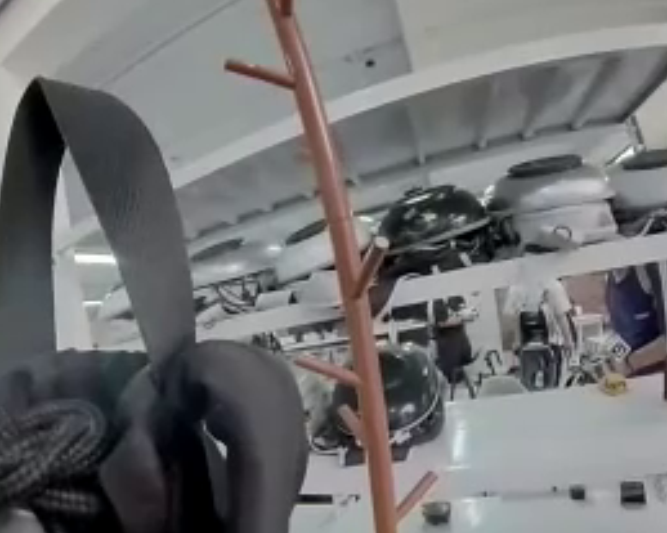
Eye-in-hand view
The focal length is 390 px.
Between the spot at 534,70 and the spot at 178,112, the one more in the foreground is the spot at 534,70.
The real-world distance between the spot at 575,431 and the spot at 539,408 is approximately 0.25 m.
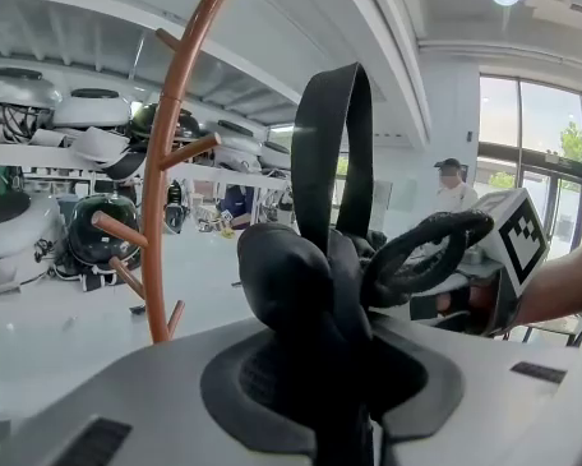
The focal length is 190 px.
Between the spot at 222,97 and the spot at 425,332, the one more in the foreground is the spot at 425,332.
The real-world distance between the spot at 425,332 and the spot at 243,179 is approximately 0.79 m.
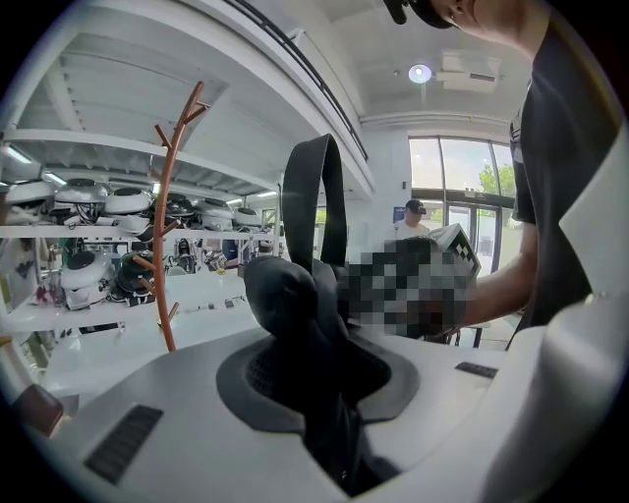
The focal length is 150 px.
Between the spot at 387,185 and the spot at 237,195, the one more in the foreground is the spot at 237,195.
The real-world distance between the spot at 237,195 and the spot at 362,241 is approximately 3.48 m.
